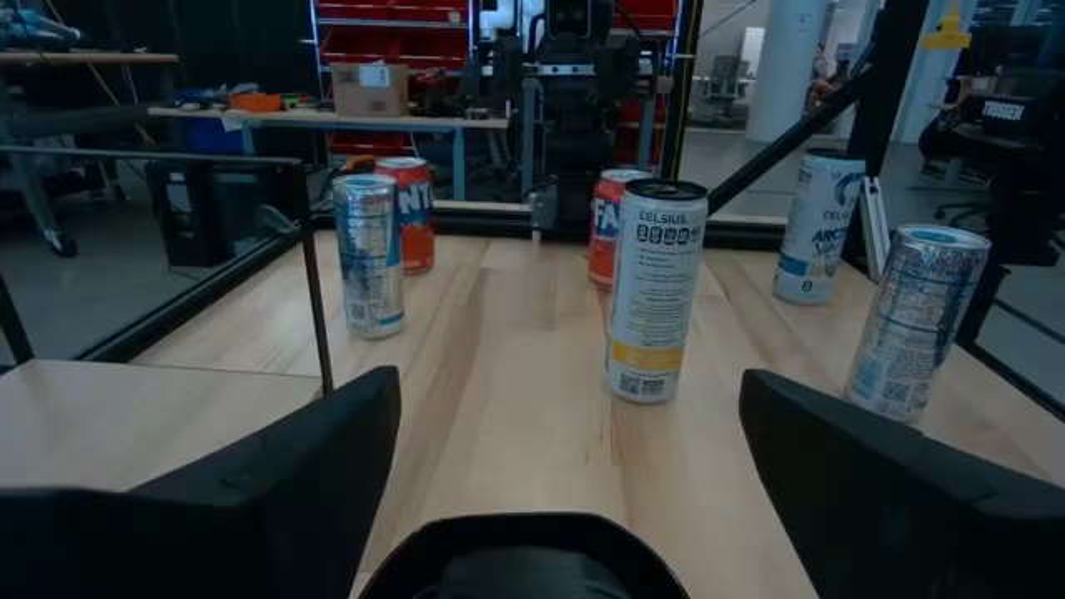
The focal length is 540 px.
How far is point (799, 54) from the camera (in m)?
4.491
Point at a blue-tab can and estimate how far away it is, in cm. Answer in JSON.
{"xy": [363, 192], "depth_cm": 43.8}
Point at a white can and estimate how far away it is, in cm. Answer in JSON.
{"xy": [829, 173], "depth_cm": 52.1}
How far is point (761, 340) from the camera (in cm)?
50.3
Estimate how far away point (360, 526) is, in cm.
8.4
